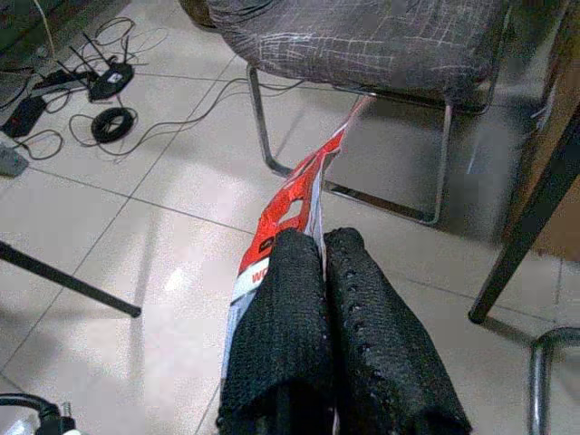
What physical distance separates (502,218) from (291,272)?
861 mm

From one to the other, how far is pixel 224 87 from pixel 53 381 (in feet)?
3.316

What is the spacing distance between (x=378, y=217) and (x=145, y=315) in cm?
61.4

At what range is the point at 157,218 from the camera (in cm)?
102.7

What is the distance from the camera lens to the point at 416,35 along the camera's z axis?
0.525 m

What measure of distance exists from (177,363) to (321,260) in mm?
827

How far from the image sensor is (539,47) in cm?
102.3

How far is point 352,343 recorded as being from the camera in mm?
61

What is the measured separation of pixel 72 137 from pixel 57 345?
0.813 metres

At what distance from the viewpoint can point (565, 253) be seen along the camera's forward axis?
0.695 meters

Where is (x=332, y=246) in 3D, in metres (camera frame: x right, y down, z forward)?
(0.009, 0.008, 0.088)

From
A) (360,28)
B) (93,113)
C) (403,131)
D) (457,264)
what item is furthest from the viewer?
(93,113)

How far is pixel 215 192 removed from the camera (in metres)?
1.028

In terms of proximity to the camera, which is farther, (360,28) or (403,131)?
(403,131)

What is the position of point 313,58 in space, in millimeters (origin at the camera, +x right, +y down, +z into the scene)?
(33, -258, 603)

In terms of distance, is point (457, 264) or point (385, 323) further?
point (457, 264)

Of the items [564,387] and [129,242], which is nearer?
[564,387]

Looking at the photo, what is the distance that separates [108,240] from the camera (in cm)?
102.7

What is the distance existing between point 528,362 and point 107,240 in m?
1.050

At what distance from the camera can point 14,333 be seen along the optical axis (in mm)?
930

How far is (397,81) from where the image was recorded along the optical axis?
553 mm

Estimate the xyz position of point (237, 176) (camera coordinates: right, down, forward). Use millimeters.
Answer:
(-159, -104, 1041)

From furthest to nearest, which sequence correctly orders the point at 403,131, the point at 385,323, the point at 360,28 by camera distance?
the point at 403,131 > the point at 360,28 > the point at 385,323
